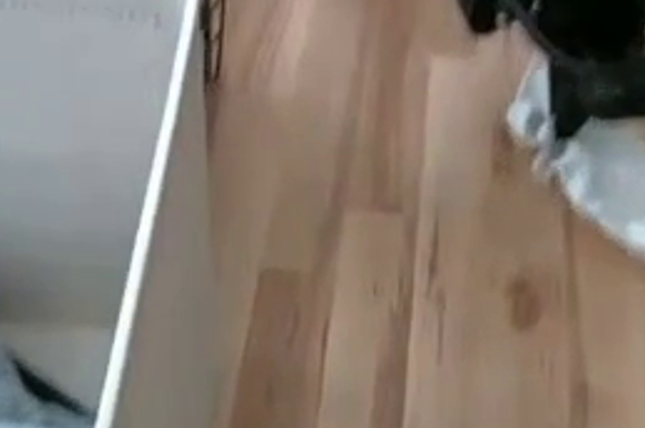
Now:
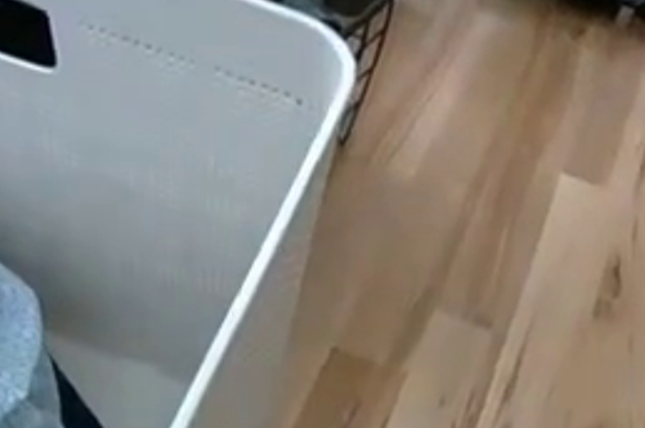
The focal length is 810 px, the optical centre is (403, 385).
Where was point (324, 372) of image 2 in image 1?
[258, 291]
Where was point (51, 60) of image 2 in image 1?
out of view
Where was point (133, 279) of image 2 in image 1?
[52, 244]
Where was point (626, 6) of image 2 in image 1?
out of view
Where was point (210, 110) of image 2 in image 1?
[76, 51]
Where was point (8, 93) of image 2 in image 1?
out of view
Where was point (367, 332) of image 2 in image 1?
[287, 245]
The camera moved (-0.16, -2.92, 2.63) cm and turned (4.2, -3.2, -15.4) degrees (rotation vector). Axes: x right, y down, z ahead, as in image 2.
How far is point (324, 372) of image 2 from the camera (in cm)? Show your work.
Match in image 1: (258, 291)
Lens distortion: small
With the camera's turn undone = (258, 291) rotated by (-4.2, 3.2, 15.4) degrees = (326, 322)
Disparity in y = 322 − 372 = -50 px
Pixels from centre = 322 − 385 = -63 px
Depth = (focal length × move down − pixels from centre × move ahead) / disparity = (810 × (-2.92) − (-63) × 2.63) / (-50) = (-2365.2 − (-165.69)) / (-50) = -2199.51 / (-50) = 44.0 cm
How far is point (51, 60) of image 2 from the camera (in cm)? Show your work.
Match in image 1: out of view, so can't triangulate
Depth ≈ 28.7 cm
